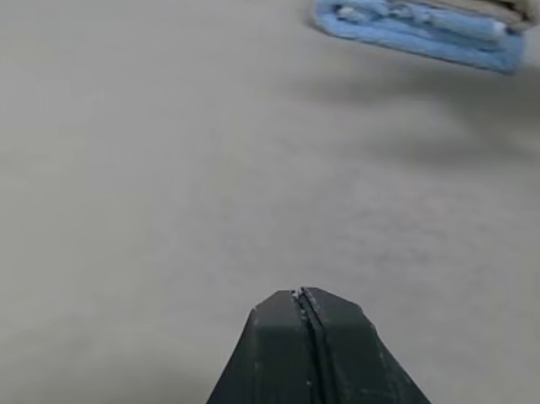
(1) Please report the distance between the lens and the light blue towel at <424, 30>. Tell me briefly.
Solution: The estimated depth of the light blue towel at <424, 30> from the camera is 43.2 cm.
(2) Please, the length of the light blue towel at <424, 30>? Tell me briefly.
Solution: The estimated length of the light blue towel at <424, 30> is 16.3 cm.
